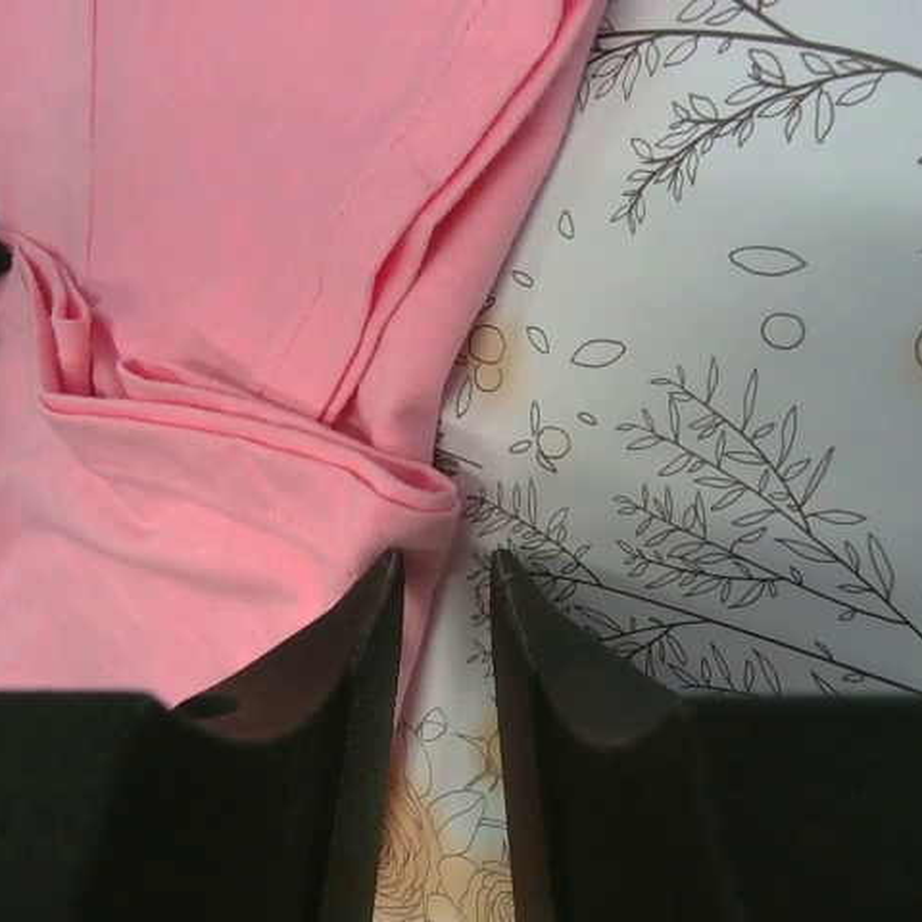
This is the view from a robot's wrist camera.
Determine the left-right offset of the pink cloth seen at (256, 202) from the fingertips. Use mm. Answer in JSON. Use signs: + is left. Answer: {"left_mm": 45}
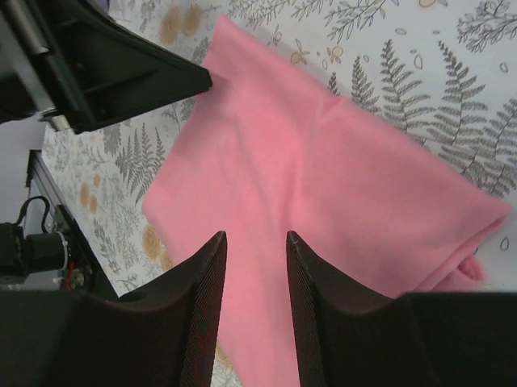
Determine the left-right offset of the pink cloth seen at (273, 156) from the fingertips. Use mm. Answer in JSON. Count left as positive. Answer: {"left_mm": -11}
